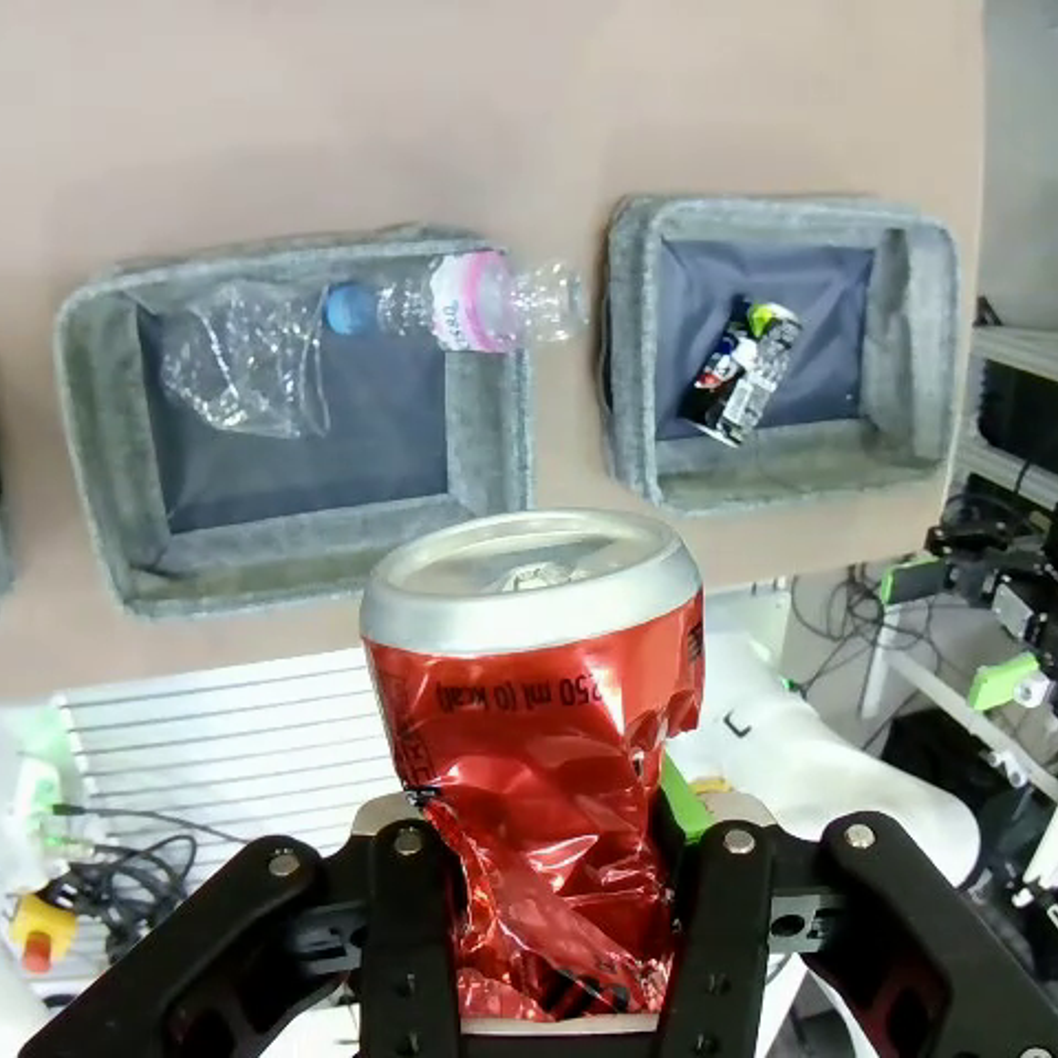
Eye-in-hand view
I need the width of the bottle at 466,298. 5.4 centimetres.
Which has more distance from the camera: the bottle at 466,298 or the crushed red can? The bottle.
